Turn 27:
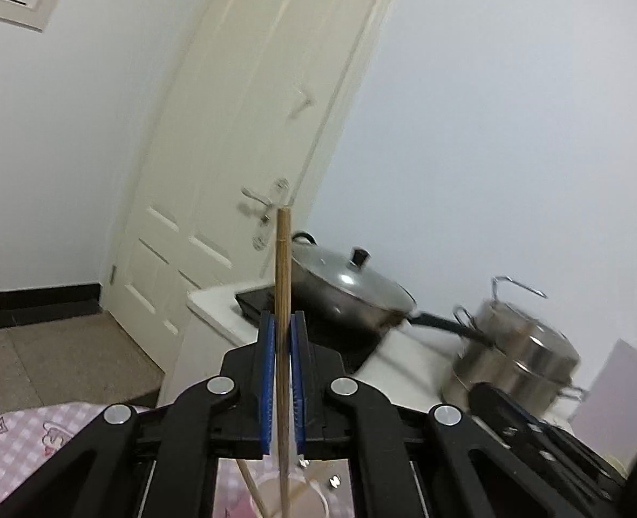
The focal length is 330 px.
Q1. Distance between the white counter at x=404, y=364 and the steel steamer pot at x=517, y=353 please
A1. 29.5 cm

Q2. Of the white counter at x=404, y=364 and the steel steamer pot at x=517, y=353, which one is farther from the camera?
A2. the white counter

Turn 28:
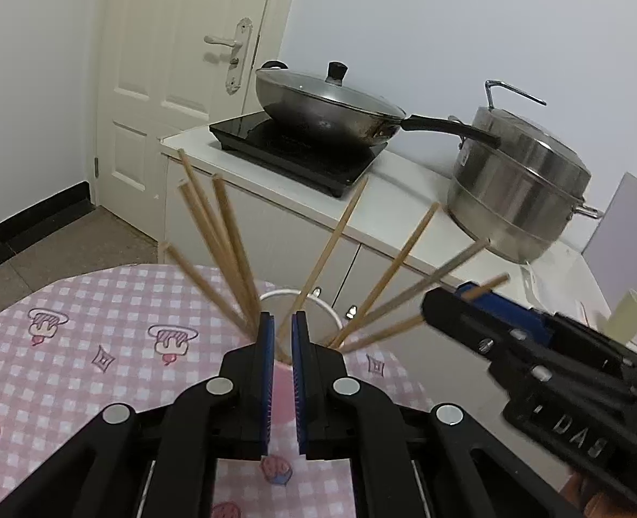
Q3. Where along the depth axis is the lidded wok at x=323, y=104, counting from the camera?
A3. 51.0 cm

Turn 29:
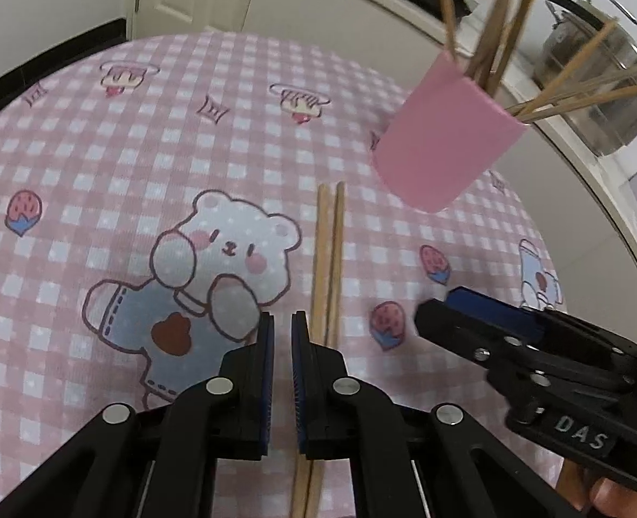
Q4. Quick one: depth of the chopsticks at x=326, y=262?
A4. 19.7 cm

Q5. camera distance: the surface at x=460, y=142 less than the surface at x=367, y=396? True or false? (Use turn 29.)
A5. false

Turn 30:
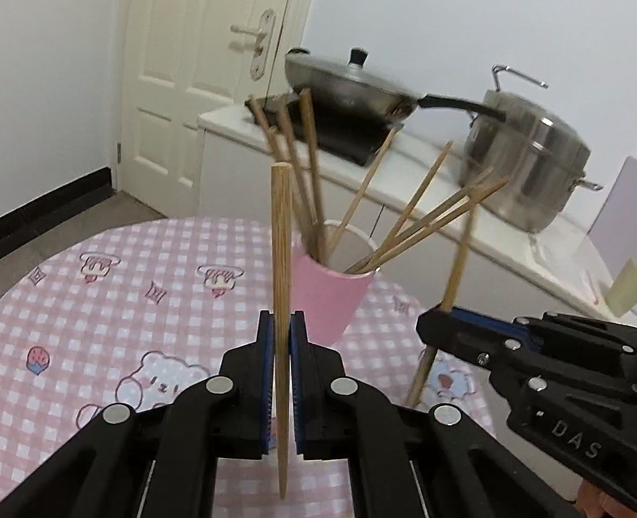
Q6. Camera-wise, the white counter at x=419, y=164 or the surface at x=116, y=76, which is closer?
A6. the white counter at x=419, y=164

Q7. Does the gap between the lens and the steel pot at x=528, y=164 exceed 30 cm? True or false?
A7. true

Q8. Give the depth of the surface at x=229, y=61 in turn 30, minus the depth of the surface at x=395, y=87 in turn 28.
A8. 21.3 cm

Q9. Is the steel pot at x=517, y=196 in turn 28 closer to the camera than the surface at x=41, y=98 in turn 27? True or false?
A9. true

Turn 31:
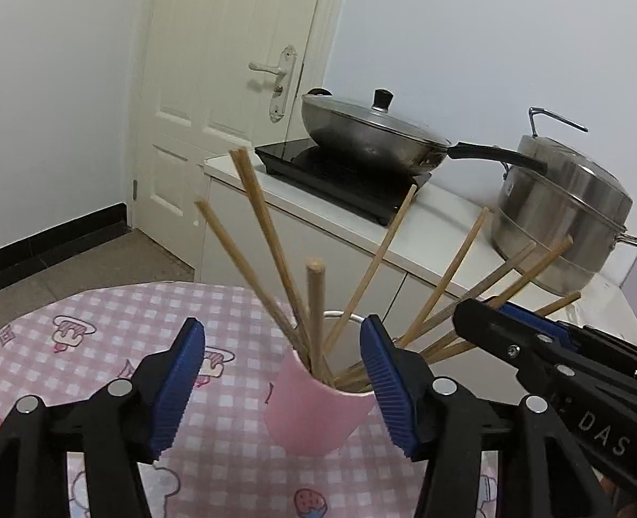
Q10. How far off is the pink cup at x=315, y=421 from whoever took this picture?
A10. 21.9 cm

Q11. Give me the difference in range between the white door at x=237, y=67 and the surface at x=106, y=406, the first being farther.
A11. 91.9 cm

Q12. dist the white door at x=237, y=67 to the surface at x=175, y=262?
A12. 93.6 cm

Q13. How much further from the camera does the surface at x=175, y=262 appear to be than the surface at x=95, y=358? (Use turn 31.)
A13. 122.3 cm

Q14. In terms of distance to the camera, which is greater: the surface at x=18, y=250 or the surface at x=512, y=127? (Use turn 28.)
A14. the surface at x=18, y=250

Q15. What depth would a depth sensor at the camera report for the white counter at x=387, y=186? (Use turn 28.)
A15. 65.6 cm

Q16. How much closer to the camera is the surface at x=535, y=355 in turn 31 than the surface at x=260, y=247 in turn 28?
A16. 46.2 cm

